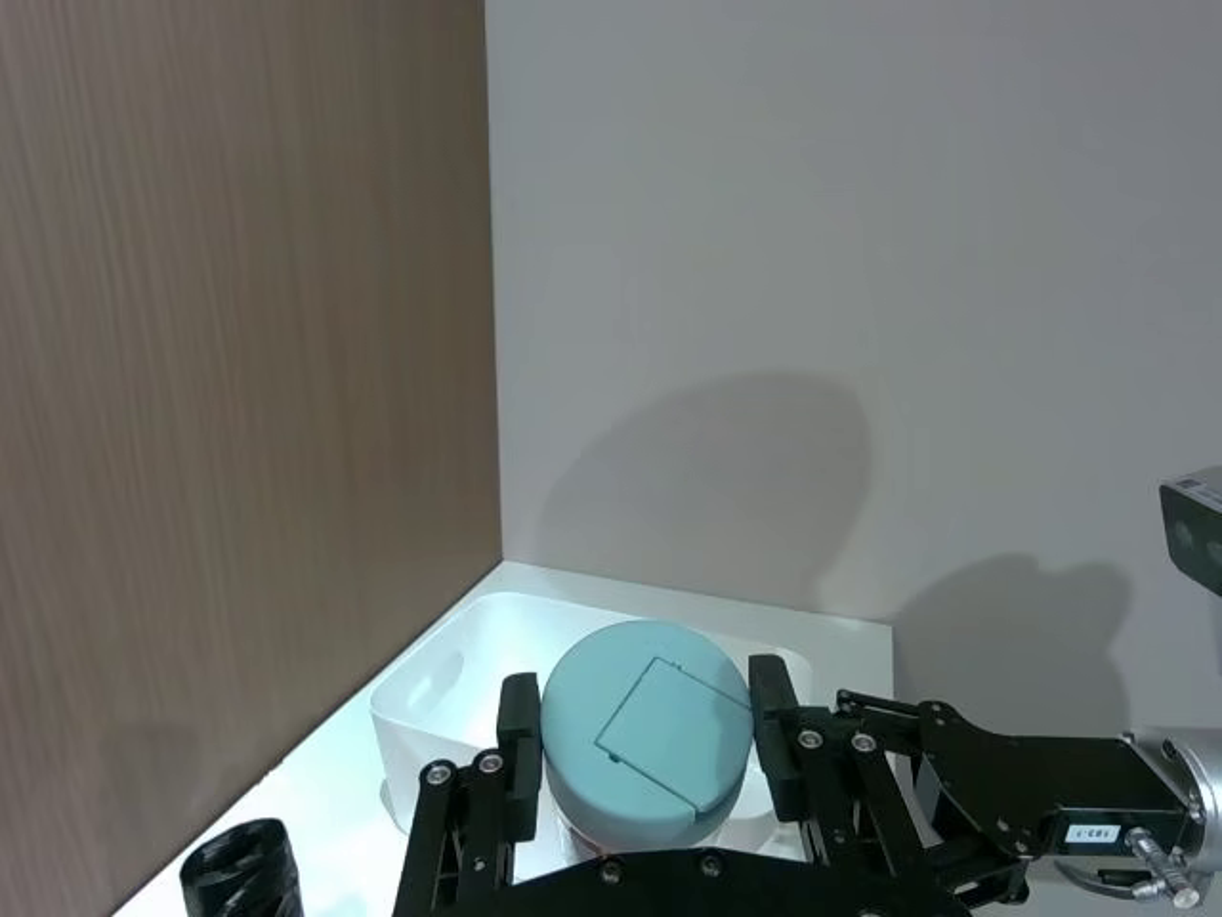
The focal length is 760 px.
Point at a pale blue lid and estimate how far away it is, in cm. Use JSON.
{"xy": [646, 705], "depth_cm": 17.7}
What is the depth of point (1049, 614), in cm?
78.6
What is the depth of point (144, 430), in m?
0.483
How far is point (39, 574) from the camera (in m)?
0.429
